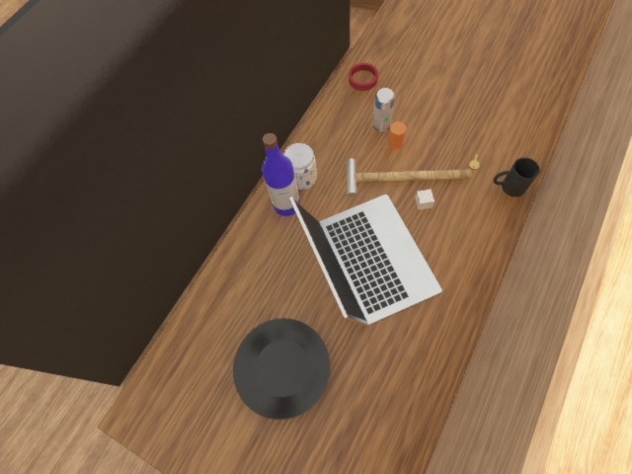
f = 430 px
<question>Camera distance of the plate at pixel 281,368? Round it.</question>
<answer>Around 1.04 m</answer>
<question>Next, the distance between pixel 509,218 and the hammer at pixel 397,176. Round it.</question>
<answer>Around 0.32 m</answer>
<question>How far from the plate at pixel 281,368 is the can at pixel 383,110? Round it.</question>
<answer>Around 0.74 m</answer>
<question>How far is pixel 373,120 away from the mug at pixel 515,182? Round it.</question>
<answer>Around 0.43 m</answer>
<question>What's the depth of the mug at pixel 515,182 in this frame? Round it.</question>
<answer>Around 1.13 m</answer>
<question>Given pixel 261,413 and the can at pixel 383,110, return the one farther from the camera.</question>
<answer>The can at pixel 383,110</answer>
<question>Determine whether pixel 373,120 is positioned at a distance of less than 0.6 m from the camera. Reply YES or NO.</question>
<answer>NO</answer>
